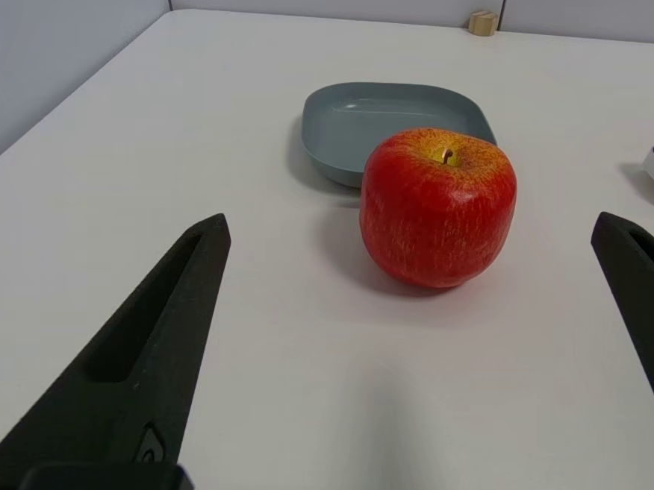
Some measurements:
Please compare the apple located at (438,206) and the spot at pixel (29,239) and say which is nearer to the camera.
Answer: The apple located at (438,206) is closer.
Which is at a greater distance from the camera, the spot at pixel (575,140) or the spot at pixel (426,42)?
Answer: It would be the spot at pixel (426,42).
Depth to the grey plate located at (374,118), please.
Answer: Looks like 0.390 m.
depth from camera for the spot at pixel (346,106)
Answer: The camera is 0.395 m from the spot at pixel (346,106).
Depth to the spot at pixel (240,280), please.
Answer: It's 0.262 m away.
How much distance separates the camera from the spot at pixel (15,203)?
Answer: Roughly 0.315 m.
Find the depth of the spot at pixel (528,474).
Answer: It's roughly 0.178 m from the lens.
